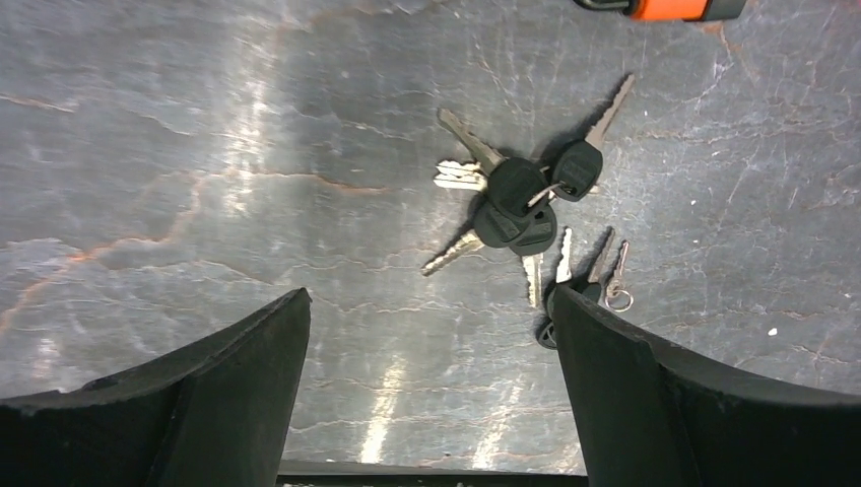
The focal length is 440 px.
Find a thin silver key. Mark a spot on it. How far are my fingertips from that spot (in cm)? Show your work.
Where the fingertips would meet: at (431, 299), depth: about 14.9 cm
Thin silver key: at (599, 129), depth: about 20.8 cm
Forward = object depth - fingertip depth = 20.8 - 14.9 = 5.9 cm
Right of the fingertips: about 7.9 cm
Down from the fingertips: about -7.3 cm
Total distance = sqrt(forward^2 + right^2 + down^2) = sqrt(5.9^2 + 7.9^2 + (-7.3)^2) = 12.3 cm
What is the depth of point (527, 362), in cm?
26.9
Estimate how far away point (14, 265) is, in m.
0.190
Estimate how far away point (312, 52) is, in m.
0.174
